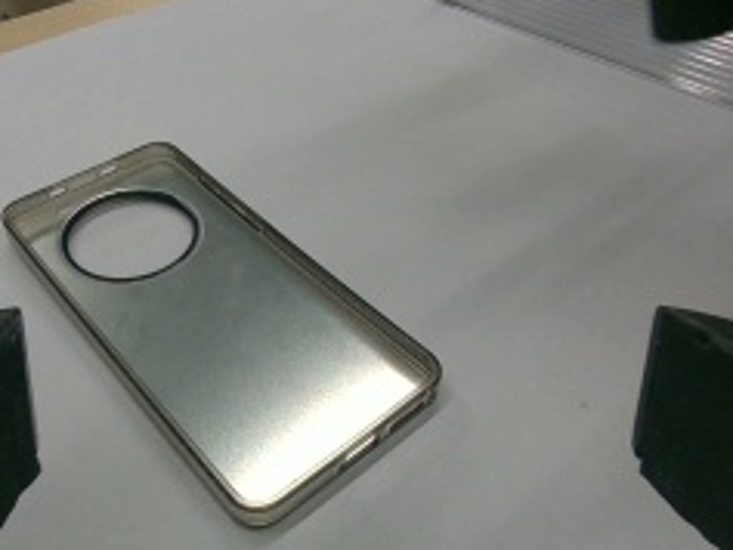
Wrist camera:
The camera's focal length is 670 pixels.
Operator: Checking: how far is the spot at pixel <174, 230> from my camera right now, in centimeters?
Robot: about 26.6 centimeters
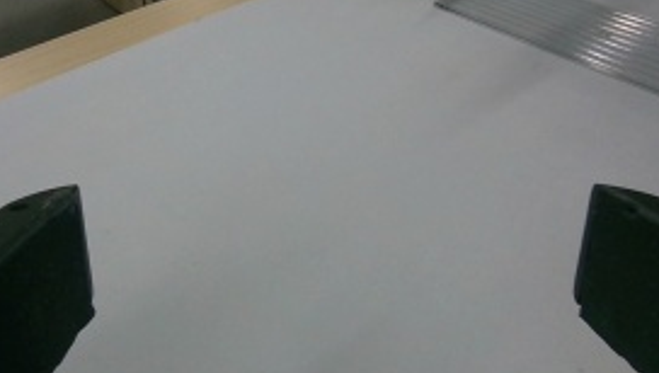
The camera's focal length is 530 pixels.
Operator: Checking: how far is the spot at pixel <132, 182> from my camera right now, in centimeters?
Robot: about 28.9 centimeters
